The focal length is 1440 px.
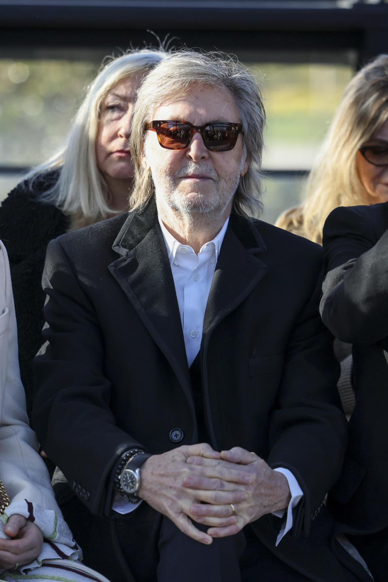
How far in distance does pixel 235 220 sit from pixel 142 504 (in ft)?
4.64

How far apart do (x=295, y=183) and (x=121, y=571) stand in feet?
16.7

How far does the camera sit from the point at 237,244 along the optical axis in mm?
5148

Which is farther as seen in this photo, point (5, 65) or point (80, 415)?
point (5, 65)

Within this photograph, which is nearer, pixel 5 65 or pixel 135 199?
pixel 135 199

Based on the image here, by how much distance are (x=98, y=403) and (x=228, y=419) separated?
0.47 m

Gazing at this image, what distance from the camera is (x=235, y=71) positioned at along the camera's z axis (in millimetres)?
5359

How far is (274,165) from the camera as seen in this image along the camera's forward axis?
9031 millimetres

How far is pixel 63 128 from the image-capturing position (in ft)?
29.7

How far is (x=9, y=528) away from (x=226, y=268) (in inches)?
55.6

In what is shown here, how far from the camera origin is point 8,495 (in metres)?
4.30

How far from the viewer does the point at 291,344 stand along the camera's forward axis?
4906 mm

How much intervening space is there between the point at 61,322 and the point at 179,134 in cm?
80

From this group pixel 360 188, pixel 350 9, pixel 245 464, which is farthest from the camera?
pixel 350 9

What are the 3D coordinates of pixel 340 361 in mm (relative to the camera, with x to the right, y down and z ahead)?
(641, 309, 6289)

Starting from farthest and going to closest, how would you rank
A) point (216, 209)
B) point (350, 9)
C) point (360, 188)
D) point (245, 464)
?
point (350, 9), point (360, 188), point (216, 209), point (245, 464)

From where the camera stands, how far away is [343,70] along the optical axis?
8844 mm

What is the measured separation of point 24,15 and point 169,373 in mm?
4125

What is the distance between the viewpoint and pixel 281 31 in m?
8.61

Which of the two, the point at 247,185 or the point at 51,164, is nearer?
the point at 247,185

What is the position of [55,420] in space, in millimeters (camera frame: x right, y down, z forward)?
(-425, 399, 4410)

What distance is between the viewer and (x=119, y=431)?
4312mm

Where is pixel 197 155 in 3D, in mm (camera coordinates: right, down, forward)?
(12, -471, 5000)
